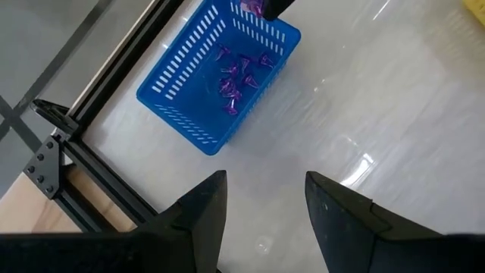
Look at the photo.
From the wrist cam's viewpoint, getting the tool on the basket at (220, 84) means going up.
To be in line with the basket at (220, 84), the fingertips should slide 4.0 cm left.
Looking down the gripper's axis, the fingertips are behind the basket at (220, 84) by 21.3 cm.
